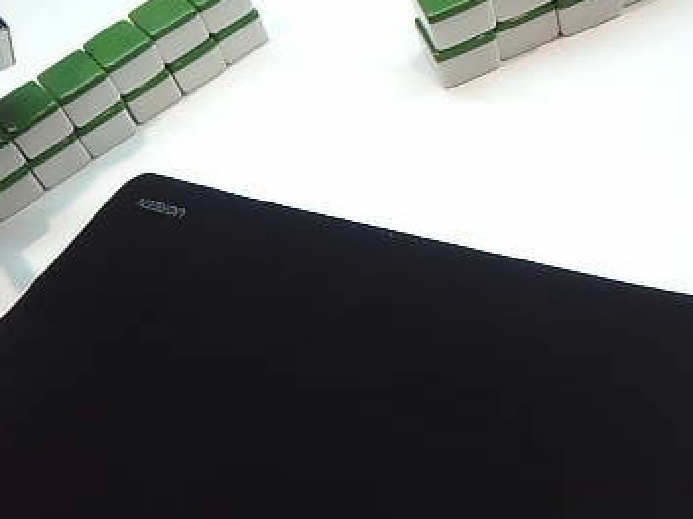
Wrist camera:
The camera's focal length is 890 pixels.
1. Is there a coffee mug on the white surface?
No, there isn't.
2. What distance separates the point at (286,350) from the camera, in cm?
38.6 centimeters.
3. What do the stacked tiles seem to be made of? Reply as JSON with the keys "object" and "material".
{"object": "stacked tiles", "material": "plastic"}
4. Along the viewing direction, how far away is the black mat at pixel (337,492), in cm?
33.1 centimeters.
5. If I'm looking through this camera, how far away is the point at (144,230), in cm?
47.3 centimeters.
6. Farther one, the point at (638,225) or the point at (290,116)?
The point at (290,116).
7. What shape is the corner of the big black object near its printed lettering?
The corner is rounded.
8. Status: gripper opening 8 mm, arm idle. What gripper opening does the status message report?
The status message reports a gripper opening of 8 mm.
